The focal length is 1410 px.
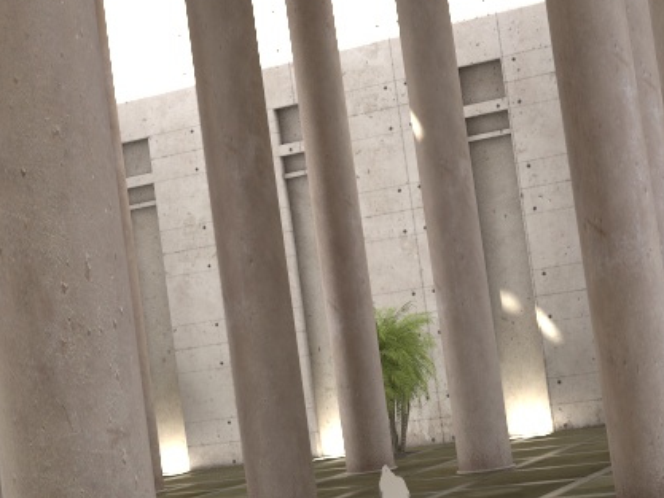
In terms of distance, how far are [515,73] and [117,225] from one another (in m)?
20.6

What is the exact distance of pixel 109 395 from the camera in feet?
24.3

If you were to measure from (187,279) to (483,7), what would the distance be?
28.5 feet

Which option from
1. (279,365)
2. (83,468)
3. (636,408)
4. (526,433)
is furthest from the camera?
(526,433)

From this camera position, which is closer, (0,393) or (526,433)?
(0,393)

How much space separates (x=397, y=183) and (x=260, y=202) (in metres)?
12.3

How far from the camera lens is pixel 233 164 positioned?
1643 cm

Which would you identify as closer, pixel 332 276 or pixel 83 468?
pixel 83 468

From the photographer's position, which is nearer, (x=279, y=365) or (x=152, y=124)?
(x=279, y=365)

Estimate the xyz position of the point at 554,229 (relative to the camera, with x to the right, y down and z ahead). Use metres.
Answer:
(4.29, -0.37, 27.00)

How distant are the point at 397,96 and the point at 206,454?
8736 millimetres

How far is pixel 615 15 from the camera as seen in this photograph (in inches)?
559

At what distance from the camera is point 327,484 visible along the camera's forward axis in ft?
71.9

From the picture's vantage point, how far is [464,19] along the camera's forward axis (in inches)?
1100

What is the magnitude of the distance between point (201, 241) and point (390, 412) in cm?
664

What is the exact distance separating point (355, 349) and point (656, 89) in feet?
28.8

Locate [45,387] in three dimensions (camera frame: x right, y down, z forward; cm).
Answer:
(-147, 71, 732)

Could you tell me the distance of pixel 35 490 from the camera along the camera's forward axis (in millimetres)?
7303

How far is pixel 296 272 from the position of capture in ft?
97.4

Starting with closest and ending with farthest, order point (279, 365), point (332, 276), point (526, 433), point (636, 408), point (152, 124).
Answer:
point (636, 408) → point (279, 365) → point (332, 276) → point (526, 433) → point (152, 124)

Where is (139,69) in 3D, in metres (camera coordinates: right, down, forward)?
(-4.23, -3.95, 31.42)

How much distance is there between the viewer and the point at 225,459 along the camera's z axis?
30.3 metres

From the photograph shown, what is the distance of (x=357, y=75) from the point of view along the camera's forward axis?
29.0 meters
